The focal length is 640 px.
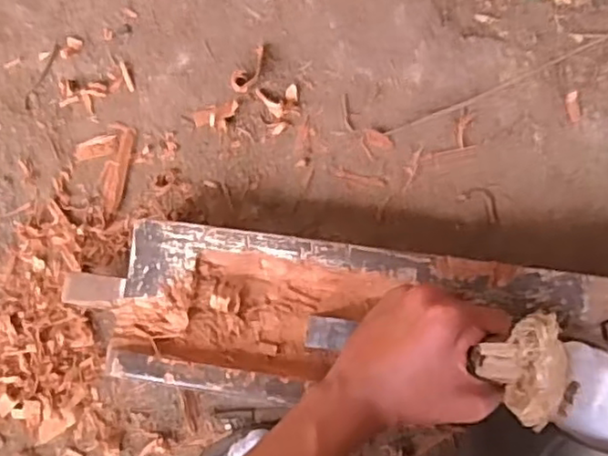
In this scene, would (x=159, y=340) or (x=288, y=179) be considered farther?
(x=288, y=179)

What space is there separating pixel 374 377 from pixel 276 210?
0.659ft

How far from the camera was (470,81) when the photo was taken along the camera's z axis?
23.05 inches

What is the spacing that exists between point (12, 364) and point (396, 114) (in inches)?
16.30

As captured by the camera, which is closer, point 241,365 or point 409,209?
point 241,365

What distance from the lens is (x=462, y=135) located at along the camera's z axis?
58.3 centimetres

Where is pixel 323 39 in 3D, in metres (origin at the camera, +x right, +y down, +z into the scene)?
(0.013, -0.166, 0.588)

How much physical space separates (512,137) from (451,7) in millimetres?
129

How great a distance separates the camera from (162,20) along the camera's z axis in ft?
1.93

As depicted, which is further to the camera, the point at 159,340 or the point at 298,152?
the point at 298,152

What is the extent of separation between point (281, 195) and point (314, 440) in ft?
0.80

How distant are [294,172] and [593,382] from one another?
0.28 meters

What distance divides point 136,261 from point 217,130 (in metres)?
0.14

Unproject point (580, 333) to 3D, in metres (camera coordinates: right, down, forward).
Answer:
(0.206, 0.082, 0.517)

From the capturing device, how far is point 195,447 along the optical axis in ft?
1.82

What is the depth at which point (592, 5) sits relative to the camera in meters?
0.61

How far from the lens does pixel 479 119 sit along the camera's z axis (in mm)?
584

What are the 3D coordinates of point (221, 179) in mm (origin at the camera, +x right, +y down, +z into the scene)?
(-77, -43, 574)

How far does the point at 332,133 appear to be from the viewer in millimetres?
578

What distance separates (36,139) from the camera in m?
0.57

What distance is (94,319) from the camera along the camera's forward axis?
0.56 m
